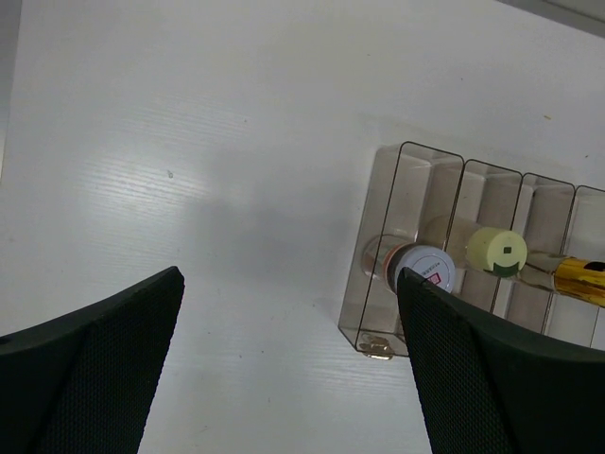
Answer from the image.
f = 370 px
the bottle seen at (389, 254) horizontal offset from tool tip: Right by 0.10 meters
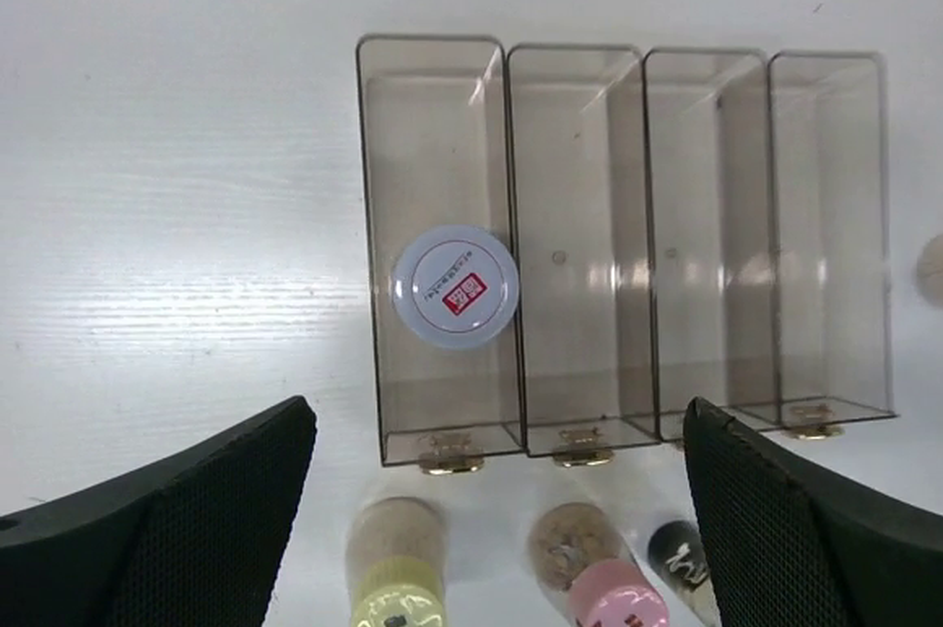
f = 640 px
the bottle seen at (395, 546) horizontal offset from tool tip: Left by 0.06 meters
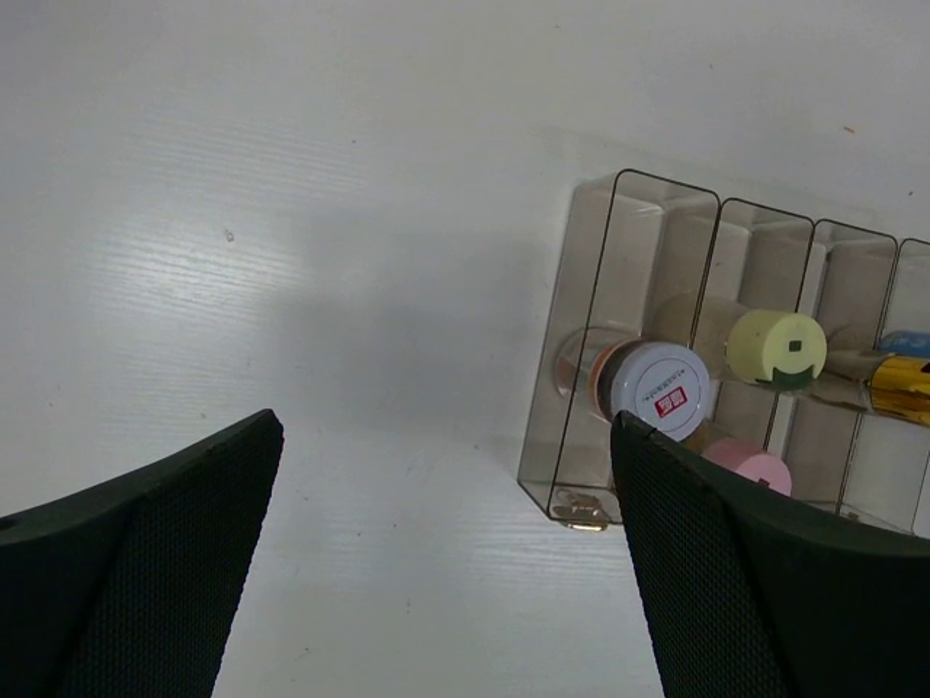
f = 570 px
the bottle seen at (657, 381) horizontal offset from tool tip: Right by 0.12 meters
